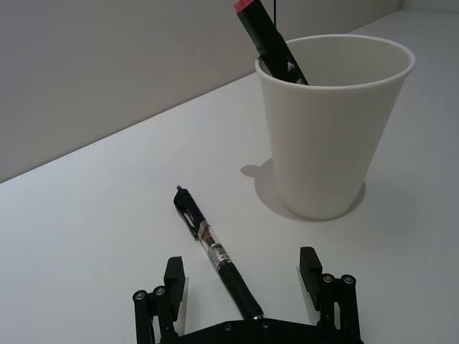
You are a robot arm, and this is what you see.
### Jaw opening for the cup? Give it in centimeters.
8.3 cm

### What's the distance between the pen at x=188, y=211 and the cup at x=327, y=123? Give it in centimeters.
14.3 cm

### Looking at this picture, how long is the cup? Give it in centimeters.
13.3 cm

